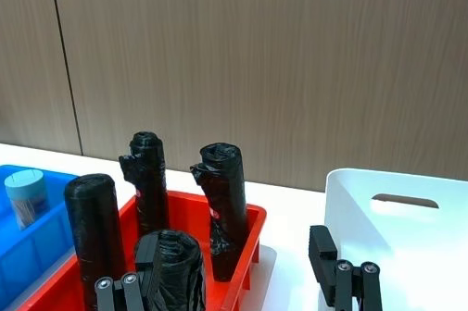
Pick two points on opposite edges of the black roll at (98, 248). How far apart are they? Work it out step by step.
True span ≈ 4.1 cm
Edges: (76, 251), (121, 245)
Span in the image = √((121 − 76)² + (251 − 245)²) = 45 px
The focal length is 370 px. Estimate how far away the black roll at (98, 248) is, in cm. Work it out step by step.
Depth = focal length × true span / span in the image = 370 × 4.1 / 45 = 33.7 cm
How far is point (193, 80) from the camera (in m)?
0.629
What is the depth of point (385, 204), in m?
0.455
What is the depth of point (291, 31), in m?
0.550
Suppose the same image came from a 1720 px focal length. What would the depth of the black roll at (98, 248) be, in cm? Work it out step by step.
Depth = focal length × true span / span in the image = 1720 × 4.1 / 45 = 156.7 cm
